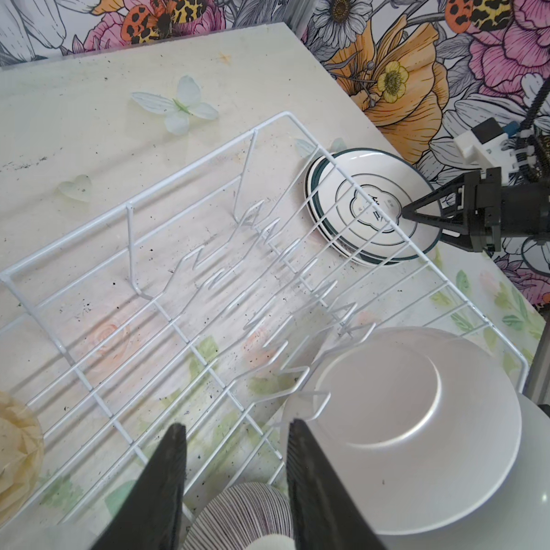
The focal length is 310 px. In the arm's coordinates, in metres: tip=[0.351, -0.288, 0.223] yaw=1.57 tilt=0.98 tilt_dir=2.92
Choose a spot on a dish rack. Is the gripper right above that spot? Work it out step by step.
Dish rack: pixel (174, 314)
Spot straight below the gripper: (162, 441)
Offset right in the picture ≈ 0.001 m
Offset up in the picture ≈ 0.107 m
Picture right, in the arm's axes = (cos(yaw), sin(yaw)) = (cos(1.57), sin(1.57)) = (0.001, 1.000)
Picture up, in the arm's axes = (-sin(yaw), cos(yaw)) = (-1.000, 0.001)
Move = offset right * picture right + offset up * picture up = 0.001 * (0.001, 1.000) + 0.107 * (-1.000, 0.001) = (-0.107, 0.001) m
Target = tip + move = (0.351, -0.288) + (-0.107, 0.001) = (0.244, -0.287) m
Distance to move = sqrt((-0.107)^2 + 0.001^2) = 0.107 m
Lined up (within 0.02 m)? 0.107 >= 0.02, so no
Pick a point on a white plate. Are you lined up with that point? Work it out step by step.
White plate: pixel (416, 428)
Spot straight below the gripper: (162, 441)
Offset right in the picture ≈ 0.152 m
Offset up in the picture ≈ 0.004 m
Picture right, in the arm's axes = (cos(yaw), sin(yaw)) = (cos(1.57), sin(1.57)) = (0.001, 1.000)
Picture up, in the arm's axes = (-sin(yaw), cos(yaw)) = (-1.000, 0.001)
Move = offset right * picture right + offset up * picture up = 0.152 * (0.001, 1.000) + 0.004 * (-1.000, 0.001) = (-0.004, 0.152) m
Target = tip + move = (0.351, -0.288) + (-0.004, 0.152) = (0.347, -0.136) m
Distance to move = sqrt((-0.004)^2 + 0.152^2) = 0.152 m
Lined up (within 0.02 m)? 0.152 >= 0.02, so no
